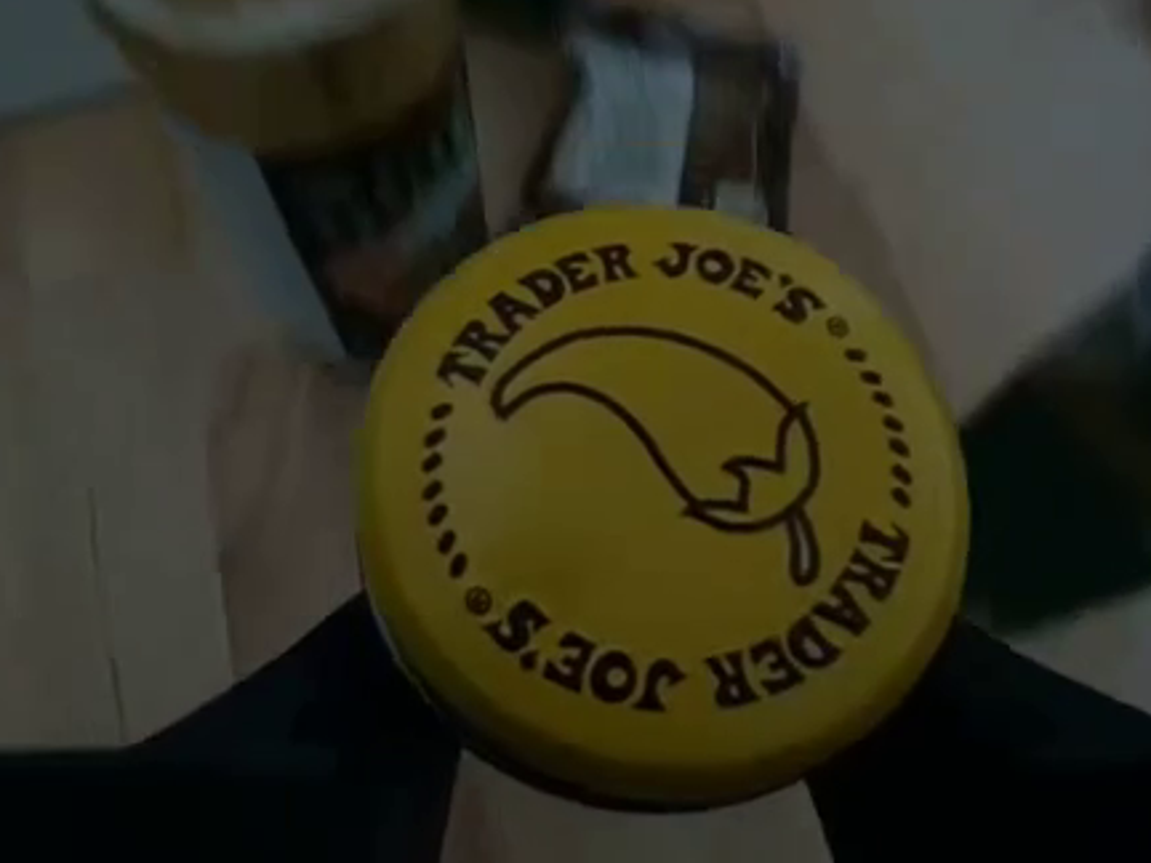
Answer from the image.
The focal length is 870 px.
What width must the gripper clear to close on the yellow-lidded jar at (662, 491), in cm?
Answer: 4.8 cm
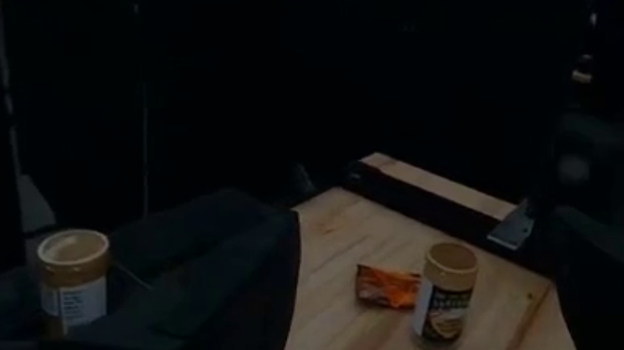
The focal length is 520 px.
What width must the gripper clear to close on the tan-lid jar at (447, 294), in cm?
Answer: 5.6 cm
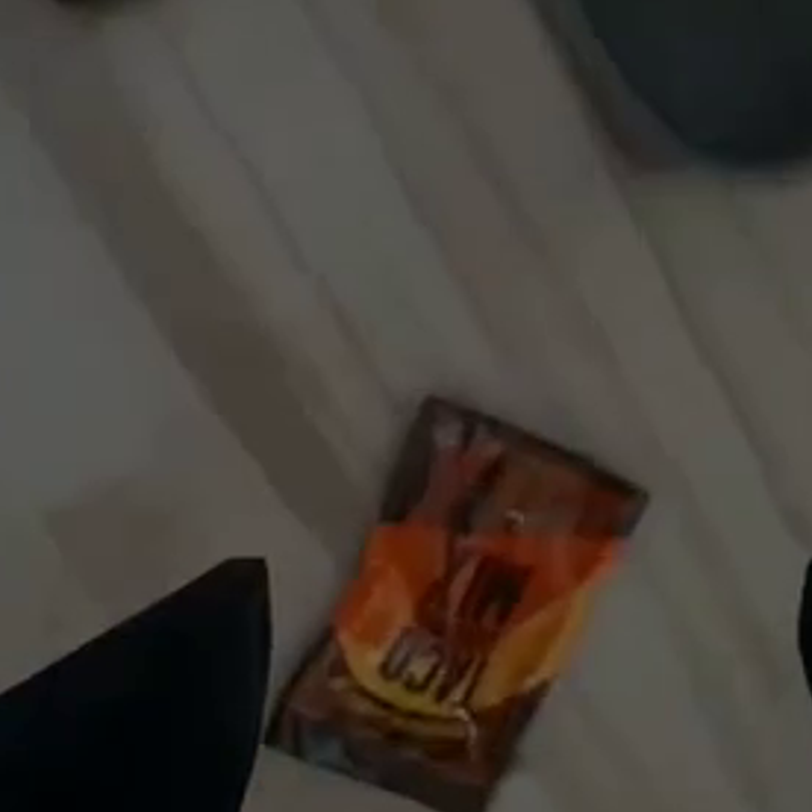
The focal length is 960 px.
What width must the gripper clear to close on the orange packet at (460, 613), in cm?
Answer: 7.3 cm
